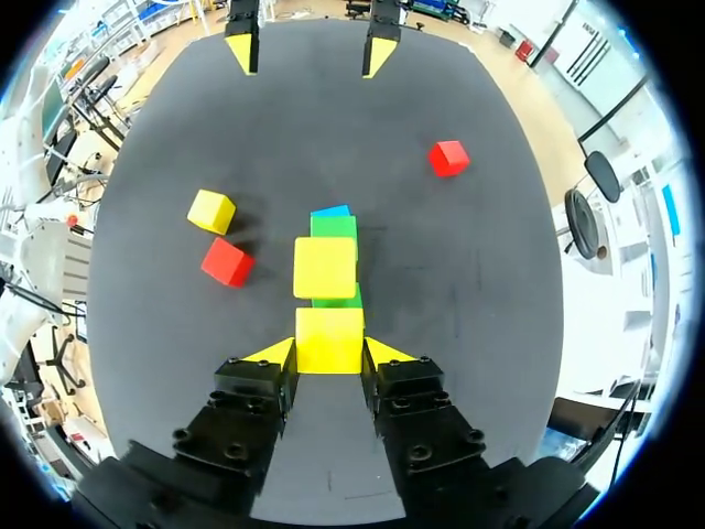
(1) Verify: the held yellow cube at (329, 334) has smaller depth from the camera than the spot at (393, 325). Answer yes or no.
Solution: yes
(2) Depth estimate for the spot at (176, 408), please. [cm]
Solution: about 16.3 cm
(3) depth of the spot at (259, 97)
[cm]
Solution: about 24.1 cm
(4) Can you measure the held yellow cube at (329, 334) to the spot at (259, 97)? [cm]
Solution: about 29.9 cm
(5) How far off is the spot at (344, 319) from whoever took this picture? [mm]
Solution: about 96 mm
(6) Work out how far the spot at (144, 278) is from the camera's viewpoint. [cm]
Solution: about 18.8 cm
